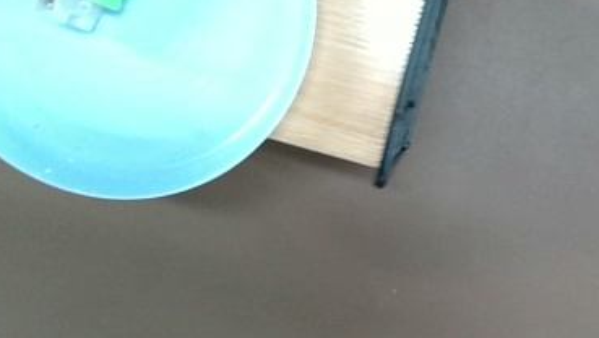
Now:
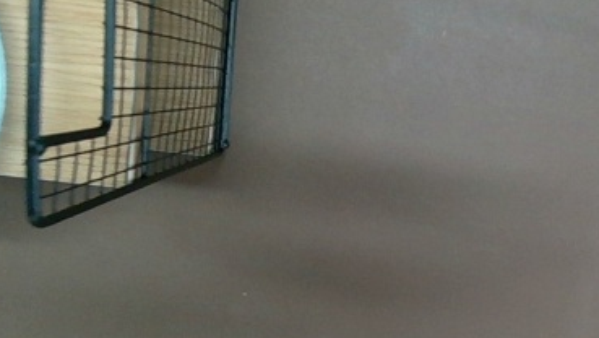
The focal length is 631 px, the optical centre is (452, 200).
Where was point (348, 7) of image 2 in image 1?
[544, 35]
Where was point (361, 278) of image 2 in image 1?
[507, 292]
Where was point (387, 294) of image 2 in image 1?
[529, 312]
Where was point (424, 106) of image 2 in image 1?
[597, 137]
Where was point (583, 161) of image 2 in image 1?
out of view
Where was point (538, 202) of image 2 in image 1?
out of view
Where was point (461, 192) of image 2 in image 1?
out of view
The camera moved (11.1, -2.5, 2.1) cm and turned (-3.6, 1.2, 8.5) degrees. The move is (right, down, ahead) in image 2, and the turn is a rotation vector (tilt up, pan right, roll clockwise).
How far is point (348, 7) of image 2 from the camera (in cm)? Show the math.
Same point in image 1: (544, 35)
Lens distortion: small
With the camera's turn undone = (544, 35) rotated by (3.6, -1.2, -8.5) degrees = (503, -19)
Shift in x = 503 − 348 = 155 px
Pixels from centre = 503 − 452 = 51 px
Depth = (focal length × move right − pixels from centre × move ahead) ÷ shift = (631 × 11.1 − 51 × 2.1) ÷ 155 = (7004.1 − 107.1) ÷ 155 = 6897 ÷ 155 = 44.5 cm
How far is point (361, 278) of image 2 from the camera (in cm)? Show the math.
Same point in image 1: (507, 292)
Lens distortion: small
With the camera's turn undone = (507, 292) rotated by (3.6, -1.2, -8.5) degrees = (503, 244)
Shift in x = 503 − 361 = 142 px
Pixels from centre = 503 − 452 = 51 px
Depth = (focal length × move right − pixels from centre × move ahead) ÷ shift = (631 × 11.1 − 51 × 2.1) ÷ 142 = (7004.1 − 107.1) ÷ 142 = 6897 ÷ 142 = 48.6 cm
